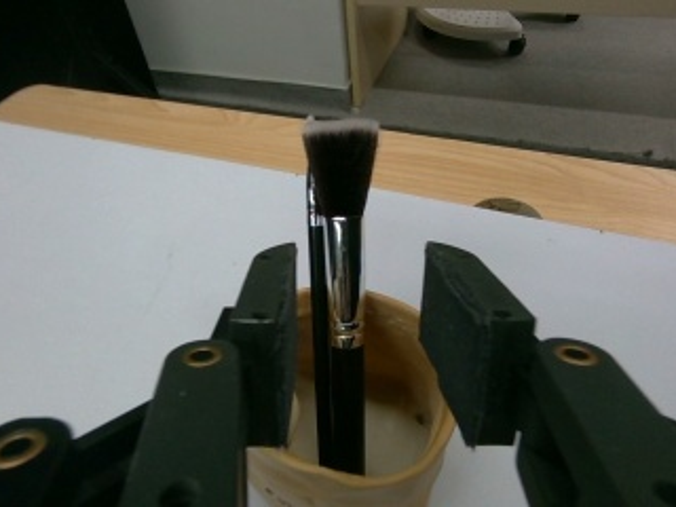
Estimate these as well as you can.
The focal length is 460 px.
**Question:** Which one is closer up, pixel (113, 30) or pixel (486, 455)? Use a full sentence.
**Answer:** Of pixel (113, 30) and pixel (486, 455), the shallower in depth is pixel (486, 455).

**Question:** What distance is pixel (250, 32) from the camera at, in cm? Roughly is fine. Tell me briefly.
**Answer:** Pixel (250, 32) lies at roughly 140 centimetres from the camera.

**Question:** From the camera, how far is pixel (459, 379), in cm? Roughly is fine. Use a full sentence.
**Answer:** The distance between the camera and pixel (459, 379) comes out to 9 centimetres.

